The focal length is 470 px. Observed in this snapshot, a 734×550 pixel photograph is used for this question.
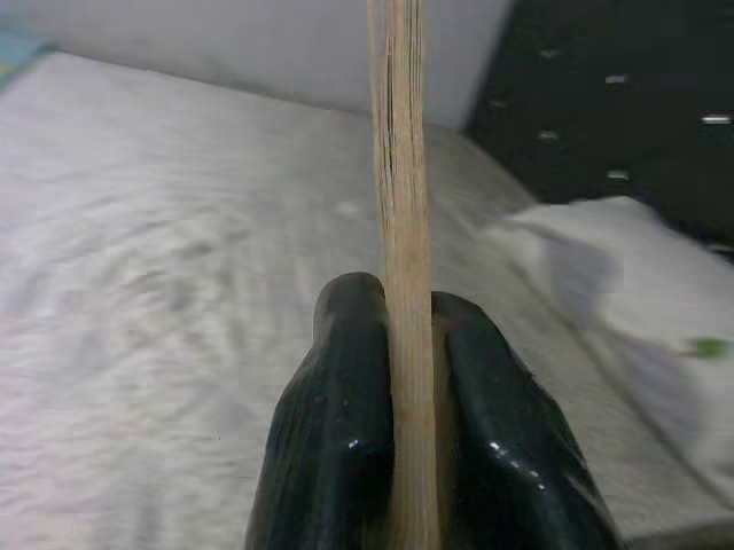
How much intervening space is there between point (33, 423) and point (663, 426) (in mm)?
703

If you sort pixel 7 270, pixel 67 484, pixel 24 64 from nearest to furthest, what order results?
pixel 67 484, pixel 7 270, pixel 24 64

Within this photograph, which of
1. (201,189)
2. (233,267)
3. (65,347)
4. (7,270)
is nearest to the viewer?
(65,347)

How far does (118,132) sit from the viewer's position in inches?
35.40

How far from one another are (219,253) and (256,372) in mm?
230

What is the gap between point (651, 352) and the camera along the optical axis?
63.1 cm

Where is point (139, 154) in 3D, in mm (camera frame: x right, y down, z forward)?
(-428, -222, 857)

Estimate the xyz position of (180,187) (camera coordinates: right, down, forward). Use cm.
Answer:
(-33.0, -15.1, 80.6)

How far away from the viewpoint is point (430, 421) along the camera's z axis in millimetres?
69

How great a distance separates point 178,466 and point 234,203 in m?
0.498

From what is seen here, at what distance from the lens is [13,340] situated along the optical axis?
18.33 inches

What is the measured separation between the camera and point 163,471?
40.1cm

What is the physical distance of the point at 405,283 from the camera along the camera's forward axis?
0.077 m

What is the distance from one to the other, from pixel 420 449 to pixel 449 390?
1.0 cm

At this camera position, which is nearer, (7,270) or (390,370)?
(390,370)

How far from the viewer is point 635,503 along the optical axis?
523 mm

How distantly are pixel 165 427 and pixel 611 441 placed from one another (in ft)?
1.721

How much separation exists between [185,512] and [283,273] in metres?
0.357

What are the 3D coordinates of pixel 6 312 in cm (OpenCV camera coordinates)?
(-38.5, 4.0, 49.0)

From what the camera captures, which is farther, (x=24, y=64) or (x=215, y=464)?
(x=24, y=64)

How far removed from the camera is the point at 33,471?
37.4 centimetres

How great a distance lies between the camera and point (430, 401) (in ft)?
0.231

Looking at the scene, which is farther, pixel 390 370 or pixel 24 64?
pixel 24 64
